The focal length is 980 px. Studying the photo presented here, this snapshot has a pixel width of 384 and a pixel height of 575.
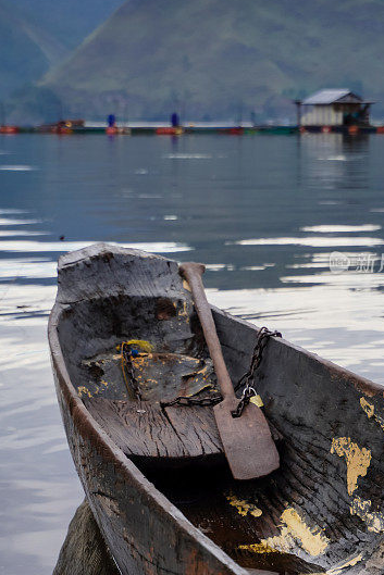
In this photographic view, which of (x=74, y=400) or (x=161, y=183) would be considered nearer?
(x=74, y=400)

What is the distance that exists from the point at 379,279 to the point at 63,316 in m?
8.04

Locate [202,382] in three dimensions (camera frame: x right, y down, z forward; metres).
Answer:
(0.09, 0.74, 7.65)

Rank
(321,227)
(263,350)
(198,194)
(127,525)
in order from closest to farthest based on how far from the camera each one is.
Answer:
(127,525) < (263,350) < (321,227) < (198,194)

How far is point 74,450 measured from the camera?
19.3 ft

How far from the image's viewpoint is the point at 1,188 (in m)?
36.7

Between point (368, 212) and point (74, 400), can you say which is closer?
point (74, 400)

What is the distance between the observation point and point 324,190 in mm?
34308

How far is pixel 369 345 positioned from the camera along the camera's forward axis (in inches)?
413

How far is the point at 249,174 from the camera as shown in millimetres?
45023

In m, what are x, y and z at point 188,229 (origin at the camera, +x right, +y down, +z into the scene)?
(-0.08, -1.36, 22.95)

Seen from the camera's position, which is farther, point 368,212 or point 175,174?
point 175,174

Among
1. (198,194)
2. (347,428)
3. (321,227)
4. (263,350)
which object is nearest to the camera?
(347,428)

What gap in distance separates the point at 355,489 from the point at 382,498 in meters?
0.22

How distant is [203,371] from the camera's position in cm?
780

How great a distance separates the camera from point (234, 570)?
3.47 meters

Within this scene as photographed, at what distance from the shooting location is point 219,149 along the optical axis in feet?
253

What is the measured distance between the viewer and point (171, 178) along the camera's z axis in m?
42.4

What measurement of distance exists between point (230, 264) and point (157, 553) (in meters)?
13.1

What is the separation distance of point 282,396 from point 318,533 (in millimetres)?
1230

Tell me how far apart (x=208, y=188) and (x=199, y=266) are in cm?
2731

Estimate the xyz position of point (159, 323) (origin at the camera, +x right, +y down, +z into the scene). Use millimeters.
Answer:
(-285, 313, 8557)

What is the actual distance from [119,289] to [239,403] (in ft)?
8.16
